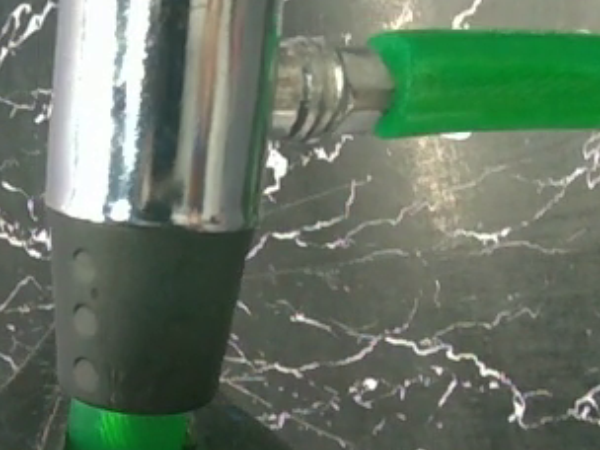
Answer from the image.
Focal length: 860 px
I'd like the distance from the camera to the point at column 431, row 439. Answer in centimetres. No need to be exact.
The point at column 431, row 439 sits about 47 centimetres away.
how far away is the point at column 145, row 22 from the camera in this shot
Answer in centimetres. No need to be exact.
Looks like 7 centimetres.
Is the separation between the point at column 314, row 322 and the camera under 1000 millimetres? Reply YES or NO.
YES.
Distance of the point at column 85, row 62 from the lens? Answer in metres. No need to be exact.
Maybe 0.07 metres.
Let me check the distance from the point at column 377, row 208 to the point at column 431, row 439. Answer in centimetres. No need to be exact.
Around 12 centimetres.
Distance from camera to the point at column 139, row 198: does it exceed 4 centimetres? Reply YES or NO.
YES.
